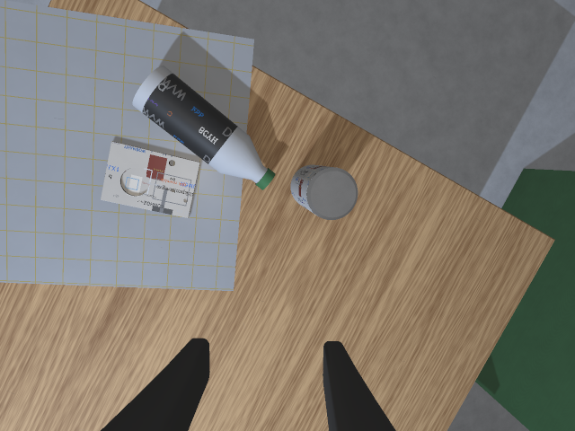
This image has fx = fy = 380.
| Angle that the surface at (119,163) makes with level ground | 0 deg |
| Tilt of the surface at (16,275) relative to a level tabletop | 0 deg |
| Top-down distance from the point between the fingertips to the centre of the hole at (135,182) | 14.0 cm |
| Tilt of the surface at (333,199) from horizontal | 0 deg |
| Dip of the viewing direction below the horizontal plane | 77 deg |
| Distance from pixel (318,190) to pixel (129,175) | 27.2 cm |
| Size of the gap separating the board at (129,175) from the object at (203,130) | 1.4 cm |
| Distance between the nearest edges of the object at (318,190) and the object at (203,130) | 3.1 cm |
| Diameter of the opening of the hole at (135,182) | 4.0 cm |
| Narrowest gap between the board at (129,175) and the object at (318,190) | 13.7 cm |
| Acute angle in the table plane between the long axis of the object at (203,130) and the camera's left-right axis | 39 deg |
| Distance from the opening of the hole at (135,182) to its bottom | 0.5 cm |
